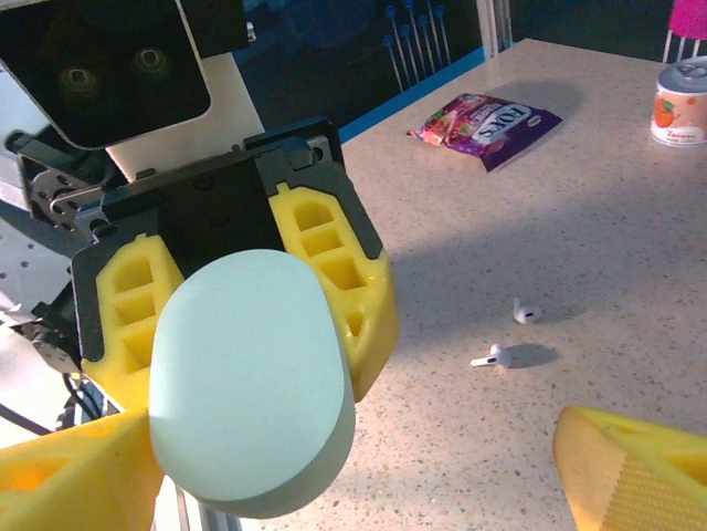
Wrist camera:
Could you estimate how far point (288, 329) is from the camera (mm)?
The depth is 93 mm.
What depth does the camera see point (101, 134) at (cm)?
Roughly 11.8 cm from the viewpoint.
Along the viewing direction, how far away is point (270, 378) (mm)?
Approximately 87 mm.
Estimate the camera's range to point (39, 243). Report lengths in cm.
Around 38.4 cm.
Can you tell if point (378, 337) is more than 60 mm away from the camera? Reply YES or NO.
YES
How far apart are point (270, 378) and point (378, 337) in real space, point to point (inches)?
Close to 1.3 in.
